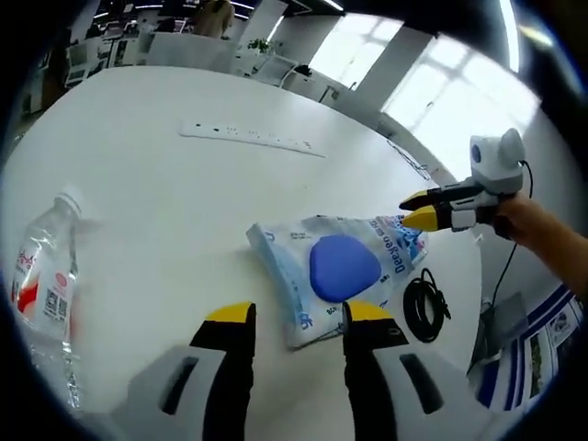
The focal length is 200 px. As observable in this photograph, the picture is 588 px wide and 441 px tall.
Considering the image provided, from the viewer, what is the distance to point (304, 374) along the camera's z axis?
0.385ft

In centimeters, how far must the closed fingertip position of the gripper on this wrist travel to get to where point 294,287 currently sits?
2.3

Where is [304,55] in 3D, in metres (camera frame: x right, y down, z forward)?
(0.120, -3.889, 3.417)

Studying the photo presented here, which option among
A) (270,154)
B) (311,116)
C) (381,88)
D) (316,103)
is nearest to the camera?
(270,154)

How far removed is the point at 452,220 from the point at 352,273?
13.0 cm

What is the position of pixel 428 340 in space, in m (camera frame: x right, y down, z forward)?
(0.187, 0.177, 0.191)

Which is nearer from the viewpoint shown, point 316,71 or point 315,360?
point 315,360

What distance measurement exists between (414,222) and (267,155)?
236 millimetres

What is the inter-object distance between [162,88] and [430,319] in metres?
0.74

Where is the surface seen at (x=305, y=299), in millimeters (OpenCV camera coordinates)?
(5, 69, 153)

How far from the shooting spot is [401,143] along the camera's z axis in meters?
2.15

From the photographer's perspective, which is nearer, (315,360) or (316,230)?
(315,360)

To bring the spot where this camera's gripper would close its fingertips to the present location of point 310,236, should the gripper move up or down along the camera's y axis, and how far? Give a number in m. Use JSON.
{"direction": "up", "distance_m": 0.030}

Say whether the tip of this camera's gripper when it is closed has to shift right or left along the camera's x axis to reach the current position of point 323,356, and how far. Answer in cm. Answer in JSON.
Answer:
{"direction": "right", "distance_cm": 2.4}

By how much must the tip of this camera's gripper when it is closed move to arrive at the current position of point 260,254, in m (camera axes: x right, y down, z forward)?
(-0.029, -0.021, 0.028)

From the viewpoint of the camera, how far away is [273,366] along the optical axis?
11.4 cm

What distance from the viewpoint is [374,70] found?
2.22 meters

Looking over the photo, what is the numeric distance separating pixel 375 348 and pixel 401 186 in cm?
62.7

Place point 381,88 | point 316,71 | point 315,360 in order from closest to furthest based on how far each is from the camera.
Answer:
point 315,360, point 381,88, point 316,71

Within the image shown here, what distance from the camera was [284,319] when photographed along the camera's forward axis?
14.5 cm

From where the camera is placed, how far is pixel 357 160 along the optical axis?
0.51m

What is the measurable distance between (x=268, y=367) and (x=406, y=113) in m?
2.87

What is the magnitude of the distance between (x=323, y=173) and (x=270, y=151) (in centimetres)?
10.5

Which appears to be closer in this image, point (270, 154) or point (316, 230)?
point (316, 230)

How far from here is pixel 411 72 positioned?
1785 mm

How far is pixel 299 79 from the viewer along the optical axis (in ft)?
8.33

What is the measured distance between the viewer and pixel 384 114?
229.9 cm
